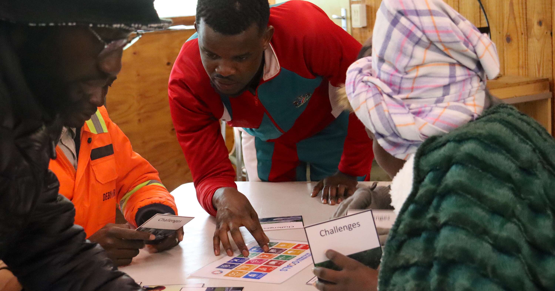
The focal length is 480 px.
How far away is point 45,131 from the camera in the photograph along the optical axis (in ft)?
1.72

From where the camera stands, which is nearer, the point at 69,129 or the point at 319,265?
the point at 319,265

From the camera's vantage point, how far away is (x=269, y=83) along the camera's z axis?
5.56 ft

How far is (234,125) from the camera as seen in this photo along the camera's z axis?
1.91 meters

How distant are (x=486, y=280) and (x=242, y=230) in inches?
36.9

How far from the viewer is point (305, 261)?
1232mm

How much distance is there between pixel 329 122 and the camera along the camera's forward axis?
2.02m

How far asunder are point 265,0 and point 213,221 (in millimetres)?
769

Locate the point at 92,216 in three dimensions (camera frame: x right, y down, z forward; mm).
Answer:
(-560, 214, 1453)

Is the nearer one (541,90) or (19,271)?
(19,271)

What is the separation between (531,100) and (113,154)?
6.21 ft

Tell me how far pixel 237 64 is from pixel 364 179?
0.96 metres

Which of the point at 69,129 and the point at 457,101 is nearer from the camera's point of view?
the point at 457,101

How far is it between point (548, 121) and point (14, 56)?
2.49m

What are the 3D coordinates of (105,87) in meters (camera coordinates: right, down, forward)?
(-0.22, -0.07, 0.62)

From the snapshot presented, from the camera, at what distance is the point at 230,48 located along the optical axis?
1430mm

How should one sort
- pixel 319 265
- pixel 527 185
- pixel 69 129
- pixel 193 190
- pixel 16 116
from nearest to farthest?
pixel 16 116 < pixel 527 185 < pixel 319 265 < pixel 69 129 < pixel 193 190

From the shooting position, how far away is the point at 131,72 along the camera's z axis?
3.49m

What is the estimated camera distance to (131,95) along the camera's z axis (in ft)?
11.5

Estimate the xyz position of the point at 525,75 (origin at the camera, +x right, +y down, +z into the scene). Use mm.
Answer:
(1262, -355, 2441)

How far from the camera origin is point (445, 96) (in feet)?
2.99

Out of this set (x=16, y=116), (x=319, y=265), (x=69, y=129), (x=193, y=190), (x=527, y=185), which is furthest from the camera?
(x=193, y=190)

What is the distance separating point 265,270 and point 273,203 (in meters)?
0.58
